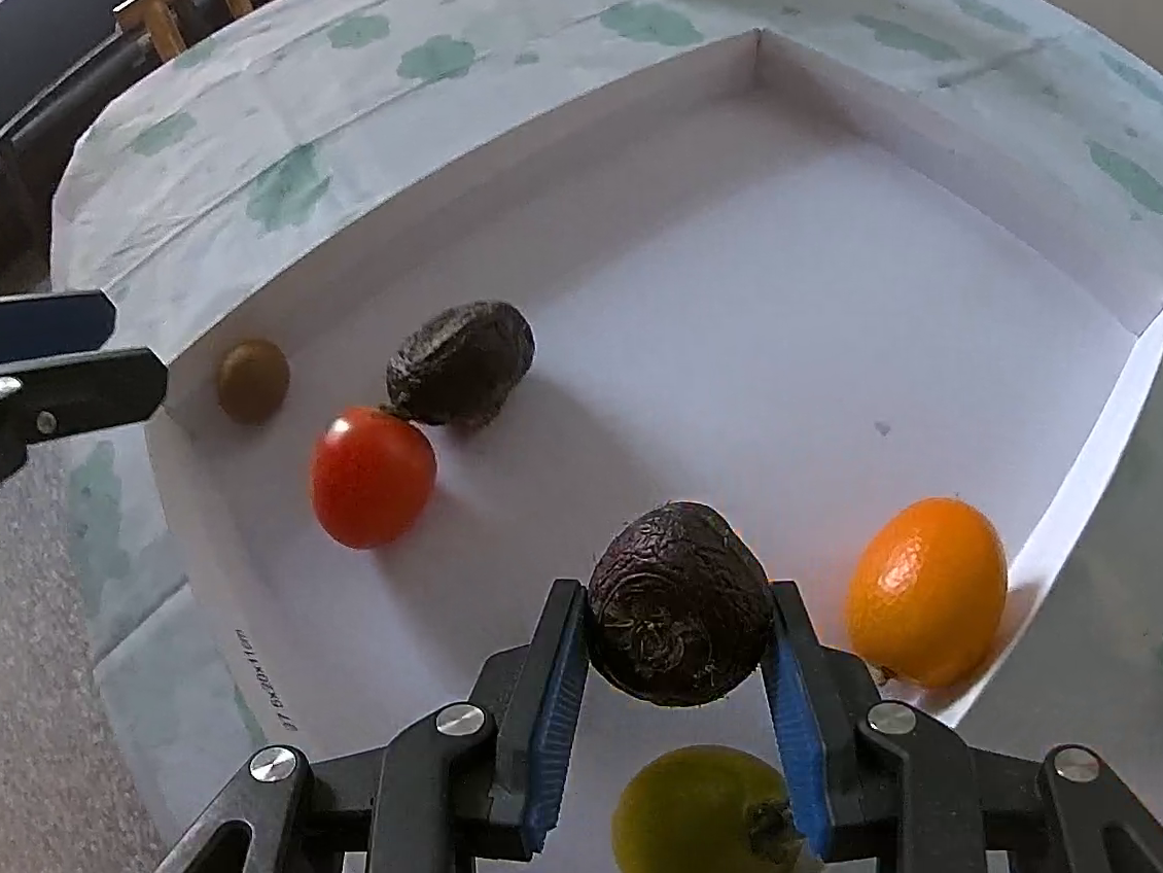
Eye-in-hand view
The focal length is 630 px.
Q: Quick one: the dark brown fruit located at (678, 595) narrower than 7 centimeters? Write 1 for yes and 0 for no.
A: 1
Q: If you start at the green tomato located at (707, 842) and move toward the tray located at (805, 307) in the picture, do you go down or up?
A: up
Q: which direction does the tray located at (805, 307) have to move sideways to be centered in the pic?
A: left
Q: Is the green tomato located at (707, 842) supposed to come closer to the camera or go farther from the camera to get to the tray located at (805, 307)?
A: farther
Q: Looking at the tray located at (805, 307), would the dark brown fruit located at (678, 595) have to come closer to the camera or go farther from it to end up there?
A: farther
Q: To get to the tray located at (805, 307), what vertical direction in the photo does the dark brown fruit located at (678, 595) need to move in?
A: up
